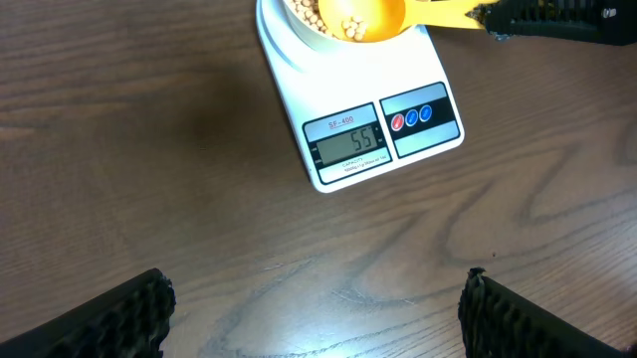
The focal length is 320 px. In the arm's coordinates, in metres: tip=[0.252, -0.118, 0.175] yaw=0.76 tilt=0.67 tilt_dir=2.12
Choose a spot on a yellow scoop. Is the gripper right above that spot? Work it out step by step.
Yellow scoop: pixel (385, 20)
Spot straight below the gripper: (284, 261)
Offset right in the image ≈ 0.065 m
Offset up in the image ≈ 0.179 m
Image right, in the arm's axes = (cos(yaw), sin(yaw)) = (cos(0.76), sin(0.76)) = (0.725, 0.689)
Image up, in the arm's axes = (-sin(yaw), cos(yaw)) = (-0.689, 0.725)
Move = offset right · image right + offset up · image up = 0.065 · (0.725, 0.689) + 0.179 · (-0.689, 0.725) = (-0.076, 0.175) m
Target = tip + move = (0.252, -0.118) + (-0.076, 0.175) = (0.176, 0.057) m
Distance to move = √((-0.076)² + 0.175²) = 0.191 m
Lined up (within 0.02 m)? 0.191 ≥ 0.02, so no
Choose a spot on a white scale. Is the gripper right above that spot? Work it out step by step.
White scale: pixel (370, 103)
Spot straight below the gripper: (284, 261)
Offset right in the image ≈ 0.069 m
Offset up in the image ≈ 0.135 m
Image right, in the arm's axes = (cos(yaw), sin(yaw)) = (cos(0.76), sin(0.76)) = (0.725, 0.689)
Image up, in the arm's axes = (-sin(yaw), cos(yaw)) = (-0.689, 0.725)
Move = offset right · image right + offset up · image up = 0.069 · (0.725, 0.689) + 0.135 · (-0.689, 0.725) = (-0.043, 0.145) m
Target = tip + move = (0.252, -0.118) + (-0.043, 0.145) = (0.209, 0.027) m
Distance to move = √((-0.043)² + 0.145²) = 0.151 m
Lined up (within 0.02 m)? 0.151 ≥ 0.02, so no
